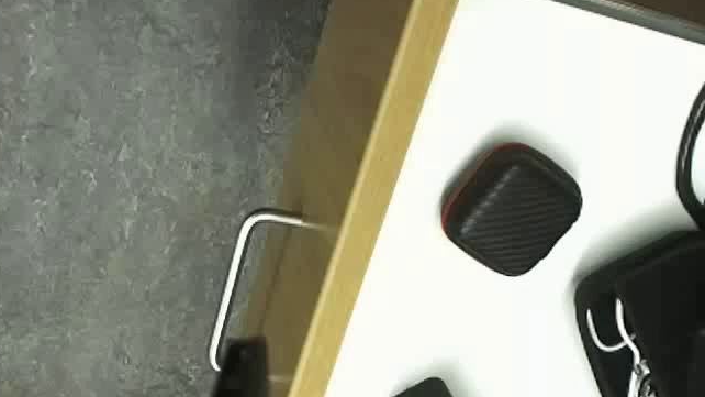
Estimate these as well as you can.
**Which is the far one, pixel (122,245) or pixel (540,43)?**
Pixel (122,245).

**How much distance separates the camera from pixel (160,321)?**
131.3 centimeters.

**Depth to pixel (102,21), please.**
111.4 centimeters.

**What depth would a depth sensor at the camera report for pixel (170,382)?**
136.4 centimeters.

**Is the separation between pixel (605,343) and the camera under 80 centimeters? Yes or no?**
Yes.

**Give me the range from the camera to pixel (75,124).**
116.0 centimeters.

